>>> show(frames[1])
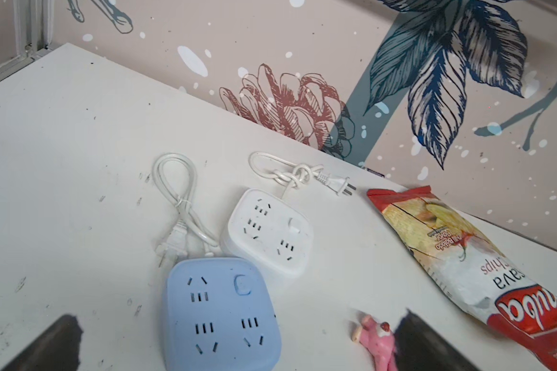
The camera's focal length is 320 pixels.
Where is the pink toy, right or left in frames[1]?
right
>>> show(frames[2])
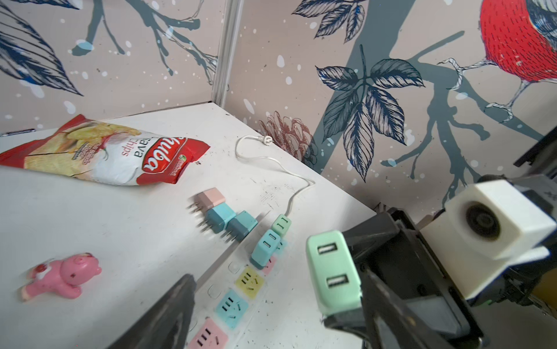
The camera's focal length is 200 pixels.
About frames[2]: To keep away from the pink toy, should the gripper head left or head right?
right
